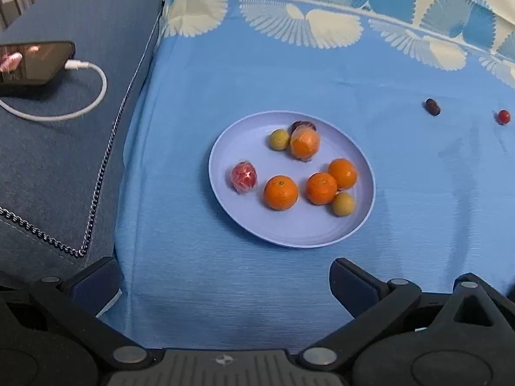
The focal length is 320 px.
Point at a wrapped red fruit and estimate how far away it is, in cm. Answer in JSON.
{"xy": [244, 177], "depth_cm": 36.1}
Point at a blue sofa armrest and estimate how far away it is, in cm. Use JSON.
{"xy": [32, 170], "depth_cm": 23.1}
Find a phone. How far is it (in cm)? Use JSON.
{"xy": [4, 67], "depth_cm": 24.8}
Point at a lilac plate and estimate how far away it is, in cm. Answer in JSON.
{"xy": [306, 235], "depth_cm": 34.6}
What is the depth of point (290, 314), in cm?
30.0
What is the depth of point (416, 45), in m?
0.61
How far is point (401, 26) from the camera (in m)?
0.65
